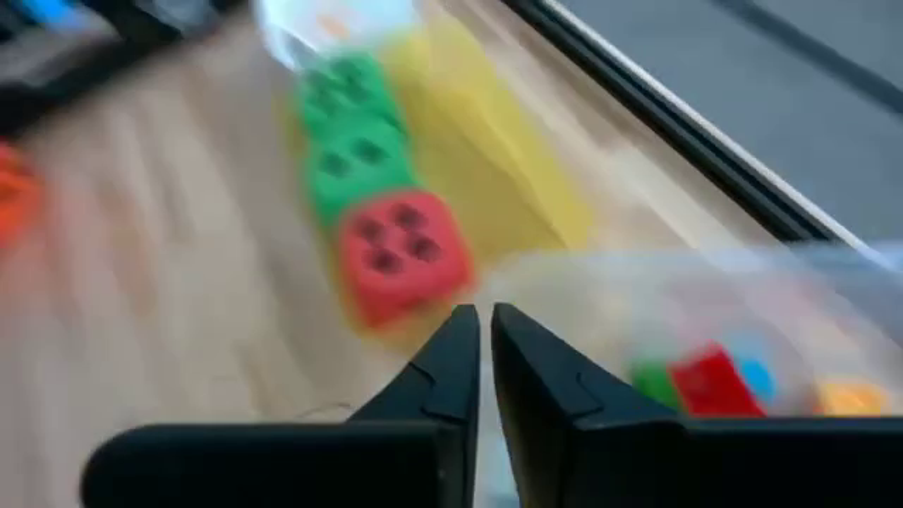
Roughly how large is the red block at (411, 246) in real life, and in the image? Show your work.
True size ≈ 7.7 cm
Endpoints: (346, 274), (456, 228)
Apparent size = √((456 − 346)² + (274 − 228)²) = 119 px
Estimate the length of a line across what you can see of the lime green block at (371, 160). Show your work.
True size ≈ 7.8 cm
Endpoints: (308, 190), (405, 145)
Apparent size = √((405 − 308)² + (190 − 145)²) = 107 px
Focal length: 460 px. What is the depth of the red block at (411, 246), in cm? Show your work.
Depth = focal length × true size / apparent size = 460 × 7.7 / 119 = 29.8 cm
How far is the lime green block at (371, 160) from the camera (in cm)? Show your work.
Depth = focal length × true size / apparent size = 460 × 7.8 / 107 = 33.5 cm
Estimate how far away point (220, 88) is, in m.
0.528
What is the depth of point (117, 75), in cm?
56.7
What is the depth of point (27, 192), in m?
0.496
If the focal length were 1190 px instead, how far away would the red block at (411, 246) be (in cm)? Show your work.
Depth = focal length × true size / apparent size = 1190 × 7.7 / 119 = 77.0 cm
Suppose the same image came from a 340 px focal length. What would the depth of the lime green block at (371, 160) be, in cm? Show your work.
Depth = focal length × true size / apparent size = 340 × 7.8 / 107 = 24.8 cm
